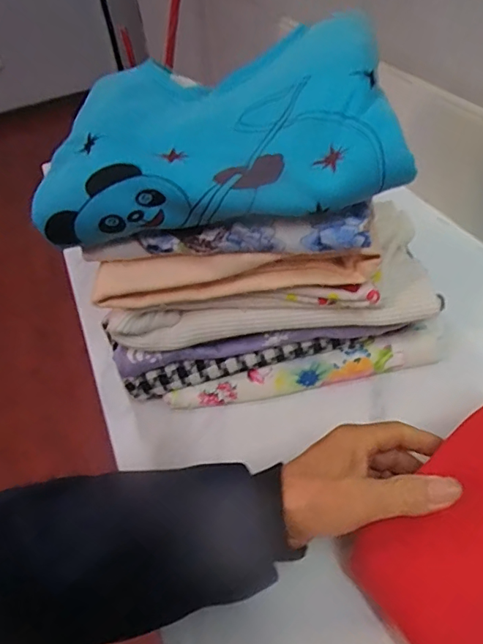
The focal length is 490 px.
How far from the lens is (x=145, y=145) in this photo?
34.3 centimetres

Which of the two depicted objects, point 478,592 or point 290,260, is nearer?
point 478,592

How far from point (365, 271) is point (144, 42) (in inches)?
60.40

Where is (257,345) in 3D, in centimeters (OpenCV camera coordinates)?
(1.5, 2.2, 44.8)

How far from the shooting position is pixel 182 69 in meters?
1.21

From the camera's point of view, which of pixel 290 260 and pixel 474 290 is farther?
pixel 474 290

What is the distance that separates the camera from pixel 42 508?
0.31m

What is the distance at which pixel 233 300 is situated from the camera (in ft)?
1.34

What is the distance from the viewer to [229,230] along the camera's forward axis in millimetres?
349

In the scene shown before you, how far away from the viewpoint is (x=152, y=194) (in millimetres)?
334

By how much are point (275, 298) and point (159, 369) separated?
0.13 meters

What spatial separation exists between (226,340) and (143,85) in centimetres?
23.0

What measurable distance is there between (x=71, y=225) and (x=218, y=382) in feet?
0.64

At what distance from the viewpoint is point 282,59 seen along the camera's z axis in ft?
1.26

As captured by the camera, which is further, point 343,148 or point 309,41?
point 309,41

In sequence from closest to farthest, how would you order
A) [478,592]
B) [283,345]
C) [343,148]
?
[478,592] < [343,148] < [283,345]

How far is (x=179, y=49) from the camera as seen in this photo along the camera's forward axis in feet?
3.79

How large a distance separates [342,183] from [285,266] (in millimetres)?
92

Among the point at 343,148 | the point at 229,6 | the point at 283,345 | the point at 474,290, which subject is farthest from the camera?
the point at 229,6

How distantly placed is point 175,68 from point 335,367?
1016 mm

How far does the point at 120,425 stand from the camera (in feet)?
1.52

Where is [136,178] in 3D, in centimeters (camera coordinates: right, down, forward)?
(-7.1, -9.7, 33.0)

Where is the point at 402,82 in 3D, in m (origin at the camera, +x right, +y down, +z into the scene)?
(0.198, -0.295, 0.598)
